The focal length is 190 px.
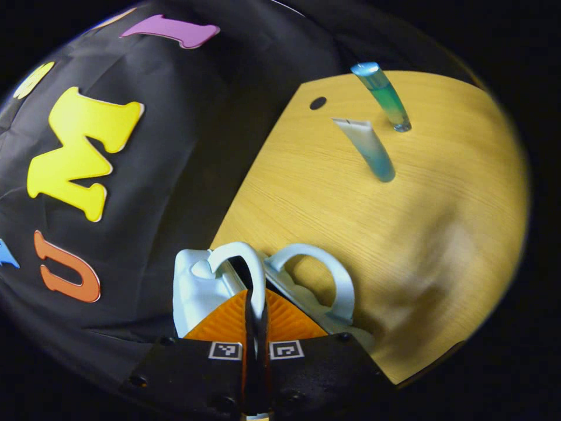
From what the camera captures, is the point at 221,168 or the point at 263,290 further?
the point at 221,168

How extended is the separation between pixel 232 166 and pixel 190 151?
0.11m

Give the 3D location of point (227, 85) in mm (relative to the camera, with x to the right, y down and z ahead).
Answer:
(-109, -325, 315)

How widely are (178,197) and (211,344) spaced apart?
38.1 cm

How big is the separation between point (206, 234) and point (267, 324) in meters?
0.41

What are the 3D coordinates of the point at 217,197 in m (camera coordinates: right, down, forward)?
(-0.153, -0.035, 0.429)

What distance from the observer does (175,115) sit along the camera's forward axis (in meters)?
0.28

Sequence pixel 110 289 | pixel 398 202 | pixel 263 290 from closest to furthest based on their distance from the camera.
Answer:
pixel 263 290
pixel 398 202
pixel 110 289

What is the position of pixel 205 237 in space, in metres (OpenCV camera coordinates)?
(-0.194, 0.079, 0.449)

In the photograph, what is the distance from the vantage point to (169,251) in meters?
0.41

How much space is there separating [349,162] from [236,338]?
0.30m

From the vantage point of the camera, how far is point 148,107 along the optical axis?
0.778ft

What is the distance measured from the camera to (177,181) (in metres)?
0.35

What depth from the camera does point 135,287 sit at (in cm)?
38.1

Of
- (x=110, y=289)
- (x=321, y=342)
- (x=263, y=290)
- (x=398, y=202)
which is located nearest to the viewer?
(x=321, y=342)

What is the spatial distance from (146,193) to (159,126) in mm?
166

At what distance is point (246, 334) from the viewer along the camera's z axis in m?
0.07

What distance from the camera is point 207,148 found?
0.36 m

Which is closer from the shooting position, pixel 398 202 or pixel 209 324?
pixel 209 324

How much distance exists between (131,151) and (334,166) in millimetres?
386

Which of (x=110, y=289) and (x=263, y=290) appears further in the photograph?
(x=110, y=289)

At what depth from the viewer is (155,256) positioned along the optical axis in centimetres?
38.6

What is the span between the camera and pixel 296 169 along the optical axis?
0.36 metres
